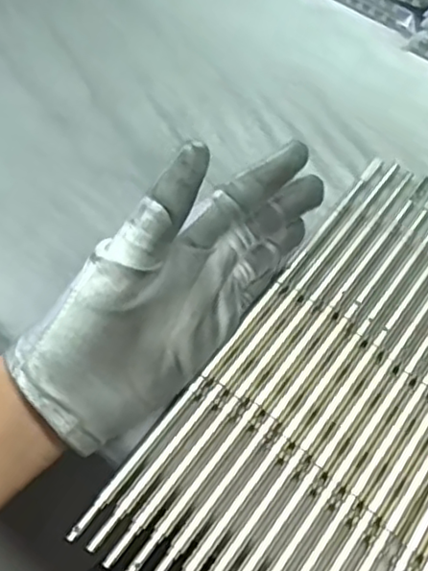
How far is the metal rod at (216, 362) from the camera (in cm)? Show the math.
Edges: (381, 159), (69, 541)
Actual span ~ 25.4 cm
Span in pixels = sqrt((381 - 69)**2 + (541 - 159)**2) = 493 px
Focal length ~ 660 px
Depth = focal length * actual span / span in pixels = 660 * 25.4 / 493 = 34.0 cm
